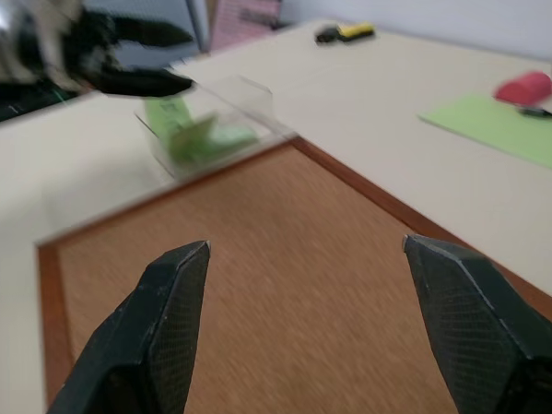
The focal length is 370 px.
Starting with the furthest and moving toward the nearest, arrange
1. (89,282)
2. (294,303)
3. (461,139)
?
(461,139), (89,282), (294,303)

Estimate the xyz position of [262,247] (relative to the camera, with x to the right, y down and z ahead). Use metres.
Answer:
(-0.011, 0.032, 0.287)

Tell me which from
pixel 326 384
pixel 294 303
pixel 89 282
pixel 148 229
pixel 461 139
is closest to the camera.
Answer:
pixel 326 384

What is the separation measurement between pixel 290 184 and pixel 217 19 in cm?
97.5

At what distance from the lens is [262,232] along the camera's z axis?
0.301 m

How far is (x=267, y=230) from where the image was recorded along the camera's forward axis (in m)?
0.302

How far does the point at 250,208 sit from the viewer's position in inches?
12.86

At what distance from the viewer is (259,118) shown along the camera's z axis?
0.466m

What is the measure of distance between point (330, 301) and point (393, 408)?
0.074 m

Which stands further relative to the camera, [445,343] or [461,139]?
[461,139]

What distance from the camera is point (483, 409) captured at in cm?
6.6

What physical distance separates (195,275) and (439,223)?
0.261 m

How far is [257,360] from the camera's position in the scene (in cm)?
21.7

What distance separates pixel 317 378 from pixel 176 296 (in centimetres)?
16.1

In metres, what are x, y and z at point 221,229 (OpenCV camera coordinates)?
(-0.046, 0.019, 0.310)

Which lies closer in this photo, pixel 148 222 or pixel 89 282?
pixel 89 282

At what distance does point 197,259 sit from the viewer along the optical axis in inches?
3.51

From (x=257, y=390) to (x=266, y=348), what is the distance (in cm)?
2.6

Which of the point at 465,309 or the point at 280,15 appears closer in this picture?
the point at 465,309

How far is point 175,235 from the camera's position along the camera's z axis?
1.020ft

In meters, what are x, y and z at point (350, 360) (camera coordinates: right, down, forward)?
(0.043, 0.090, 0.210)

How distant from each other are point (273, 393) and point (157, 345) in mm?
163

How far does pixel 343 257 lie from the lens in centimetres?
27.0
